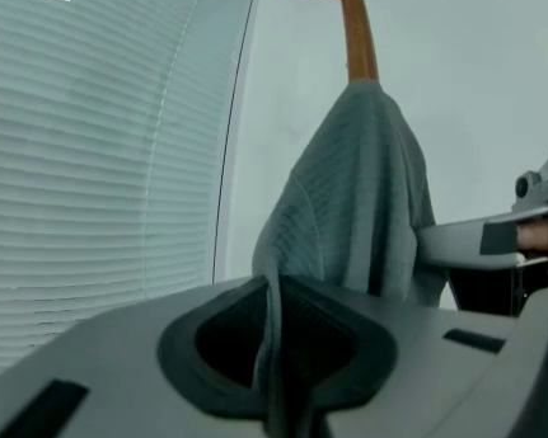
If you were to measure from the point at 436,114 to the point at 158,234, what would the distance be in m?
0.754

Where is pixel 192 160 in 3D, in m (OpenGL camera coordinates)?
(-0.177, 0.123, -0.381)

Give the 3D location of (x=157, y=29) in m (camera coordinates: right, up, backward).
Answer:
(-0.239, 0.369, -0.231)

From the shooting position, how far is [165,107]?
30.8cm

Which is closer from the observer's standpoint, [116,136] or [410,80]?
[116,136]

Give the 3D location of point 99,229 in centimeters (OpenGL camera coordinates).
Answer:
(-29.9, -3.0, -26.6)

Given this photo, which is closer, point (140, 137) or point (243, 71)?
point (140, 137)

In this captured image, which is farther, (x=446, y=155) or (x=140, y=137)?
(x=446, y=155)

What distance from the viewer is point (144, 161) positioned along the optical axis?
0.305 meters

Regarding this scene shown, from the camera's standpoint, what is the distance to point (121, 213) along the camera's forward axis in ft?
0.956

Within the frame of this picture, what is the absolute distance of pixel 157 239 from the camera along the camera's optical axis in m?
0.355

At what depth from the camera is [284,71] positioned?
0.524 metres

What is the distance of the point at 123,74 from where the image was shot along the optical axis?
0.739ft

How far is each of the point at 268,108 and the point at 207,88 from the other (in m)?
0.195

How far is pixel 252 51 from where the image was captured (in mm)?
405

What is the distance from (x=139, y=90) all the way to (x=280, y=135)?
0.405 m

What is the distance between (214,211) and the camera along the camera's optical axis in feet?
1.426

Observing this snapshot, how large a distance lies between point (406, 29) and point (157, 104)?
796 mm

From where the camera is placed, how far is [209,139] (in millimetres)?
396

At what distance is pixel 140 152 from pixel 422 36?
0.872m

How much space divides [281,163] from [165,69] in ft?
1.317
